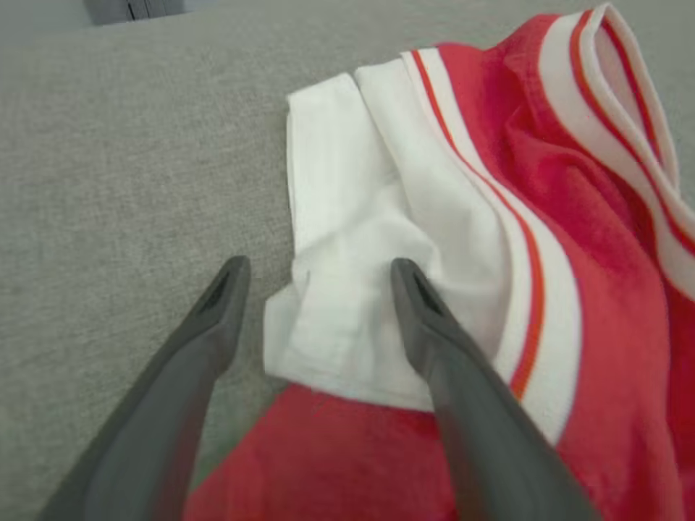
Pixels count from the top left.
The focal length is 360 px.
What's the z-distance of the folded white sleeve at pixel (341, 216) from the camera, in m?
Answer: 0.118 m.
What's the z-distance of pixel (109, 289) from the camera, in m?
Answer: 0.098 m.
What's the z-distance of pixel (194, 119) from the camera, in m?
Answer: 0.129 m.
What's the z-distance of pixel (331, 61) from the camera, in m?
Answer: 0.158 m.
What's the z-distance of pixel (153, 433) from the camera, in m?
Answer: 0.058 m.
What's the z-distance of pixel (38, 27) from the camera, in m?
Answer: 0.346 m.
